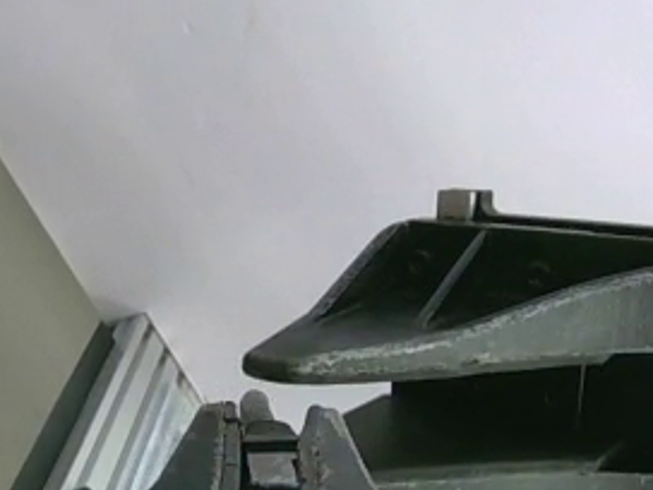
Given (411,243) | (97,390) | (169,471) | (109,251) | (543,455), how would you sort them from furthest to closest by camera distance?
1. (109,251)
2. (97,390)
3. (411,243)
4. (543,455)
5. (169,471)

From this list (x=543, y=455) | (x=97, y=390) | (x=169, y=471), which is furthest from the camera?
(x=97, y=390)

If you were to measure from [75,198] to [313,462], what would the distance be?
71.7 cm

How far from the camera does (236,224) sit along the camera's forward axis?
0.80 metres

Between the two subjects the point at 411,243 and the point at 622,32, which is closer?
the point at 411,243

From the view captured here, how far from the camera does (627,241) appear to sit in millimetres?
216

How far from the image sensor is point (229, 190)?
784mm

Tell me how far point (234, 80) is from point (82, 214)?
18.5 cm

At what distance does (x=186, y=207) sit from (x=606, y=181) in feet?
1.12

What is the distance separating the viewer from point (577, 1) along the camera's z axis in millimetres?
691

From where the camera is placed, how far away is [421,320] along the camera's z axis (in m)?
0.21

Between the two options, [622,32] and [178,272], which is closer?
[622,32]

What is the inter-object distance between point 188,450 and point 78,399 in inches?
25.46

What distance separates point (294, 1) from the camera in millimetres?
704

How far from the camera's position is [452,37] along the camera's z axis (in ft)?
2.33

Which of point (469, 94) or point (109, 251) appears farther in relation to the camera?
point (109, 251)

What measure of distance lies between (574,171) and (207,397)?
40.1 cm

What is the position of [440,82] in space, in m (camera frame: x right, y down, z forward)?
(0.085, -0.122, 0.726)

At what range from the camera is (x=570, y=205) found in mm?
769

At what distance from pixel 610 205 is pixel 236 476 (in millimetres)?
687

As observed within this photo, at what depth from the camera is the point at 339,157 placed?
0.76 metres

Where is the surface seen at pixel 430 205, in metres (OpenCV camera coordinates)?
(0.084, -0.031, 0.777)

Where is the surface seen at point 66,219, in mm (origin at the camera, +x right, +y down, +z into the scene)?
(-227, -22, 808)
